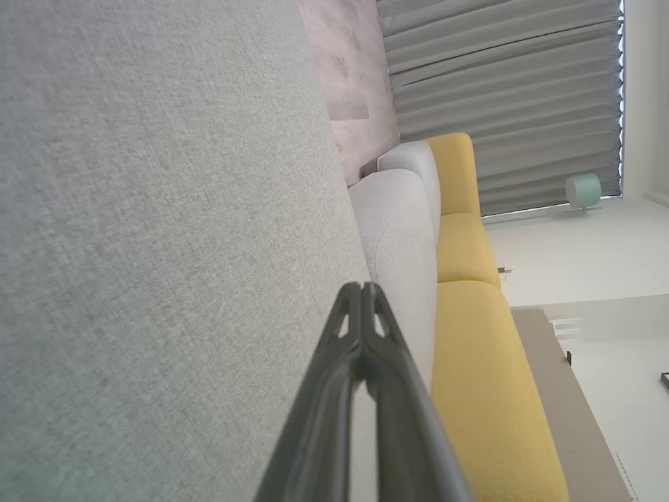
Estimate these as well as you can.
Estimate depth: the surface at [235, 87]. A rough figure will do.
0.2 metres.
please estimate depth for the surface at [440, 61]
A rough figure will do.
3.2 metres.
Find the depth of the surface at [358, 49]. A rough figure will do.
2.2 metres.
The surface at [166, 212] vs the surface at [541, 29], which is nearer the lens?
The surface at [166, 212].
